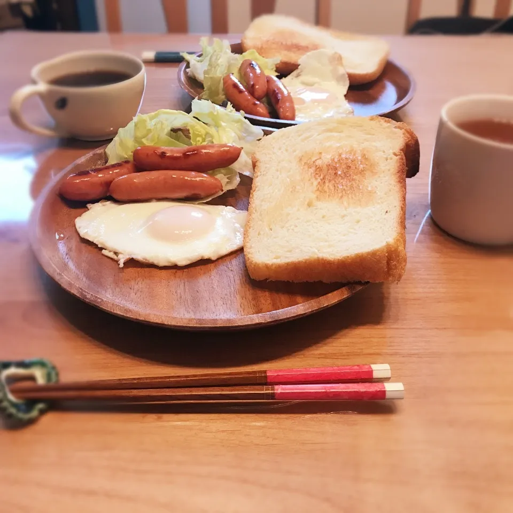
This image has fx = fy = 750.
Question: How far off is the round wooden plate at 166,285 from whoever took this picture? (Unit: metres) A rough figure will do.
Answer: About 0.47 metres.

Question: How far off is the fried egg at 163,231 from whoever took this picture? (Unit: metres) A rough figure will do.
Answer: About 0.50 metres.

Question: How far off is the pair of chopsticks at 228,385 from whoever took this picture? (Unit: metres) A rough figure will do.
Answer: About 0.42 metres.

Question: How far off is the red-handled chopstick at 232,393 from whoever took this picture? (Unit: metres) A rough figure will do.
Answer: About 0.41 metres.

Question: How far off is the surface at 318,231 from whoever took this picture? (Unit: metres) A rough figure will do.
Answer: About 0.49 metres.

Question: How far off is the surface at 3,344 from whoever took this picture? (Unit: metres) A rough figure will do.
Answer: About 0.46 metres.

